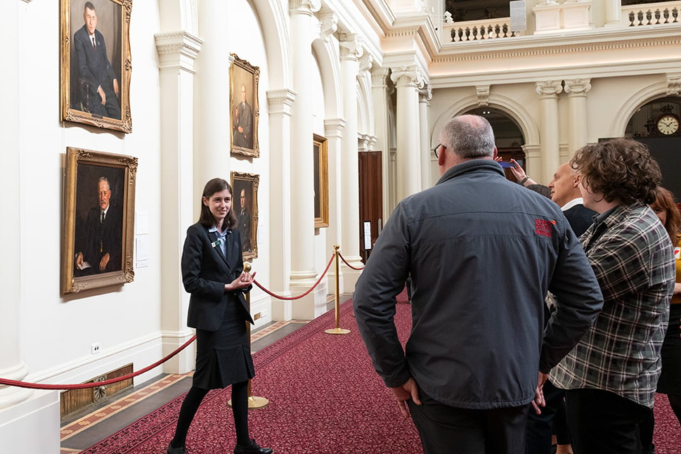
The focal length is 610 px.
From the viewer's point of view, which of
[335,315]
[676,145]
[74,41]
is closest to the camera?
[74,41]

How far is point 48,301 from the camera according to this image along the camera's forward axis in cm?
481

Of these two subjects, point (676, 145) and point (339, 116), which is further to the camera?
point (676, 145)

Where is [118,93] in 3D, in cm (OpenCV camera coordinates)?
(-203, -121, 561)

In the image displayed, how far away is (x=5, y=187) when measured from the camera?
3.60 meters

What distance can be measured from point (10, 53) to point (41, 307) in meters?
2.01

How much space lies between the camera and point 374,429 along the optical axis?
4581mm

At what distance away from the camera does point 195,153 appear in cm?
675

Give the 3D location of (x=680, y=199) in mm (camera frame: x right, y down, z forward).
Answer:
(9048, -717, 16149)

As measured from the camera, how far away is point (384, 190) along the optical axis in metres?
15.2

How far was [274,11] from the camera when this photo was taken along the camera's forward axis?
9061 mm

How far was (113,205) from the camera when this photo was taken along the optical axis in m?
5.50

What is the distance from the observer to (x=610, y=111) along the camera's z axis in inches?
697

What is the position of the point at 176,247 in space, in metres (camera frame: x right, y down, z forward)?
(-1.72, 0.21, 6.39)

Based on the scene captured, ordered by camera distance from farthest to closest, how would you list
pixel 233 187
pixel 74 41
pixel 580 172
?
pixel 233 187 > pixel 74 41 > pixel 580 172

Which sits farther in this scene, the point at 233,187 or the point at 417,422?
the point at 233,187

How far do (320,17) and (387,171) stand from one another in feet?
18.0

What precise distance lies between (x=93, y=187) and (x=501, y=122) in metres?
23.8

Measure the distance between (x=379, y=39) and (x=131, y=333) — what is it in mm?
11322

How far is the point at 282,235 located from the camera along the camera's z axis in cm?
923

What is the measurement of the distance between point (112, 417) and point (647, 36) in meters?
17.5

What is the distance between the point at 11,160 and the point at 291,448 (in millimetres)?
2567

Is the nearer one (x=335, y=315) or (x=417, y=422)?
(x=417, y=422)
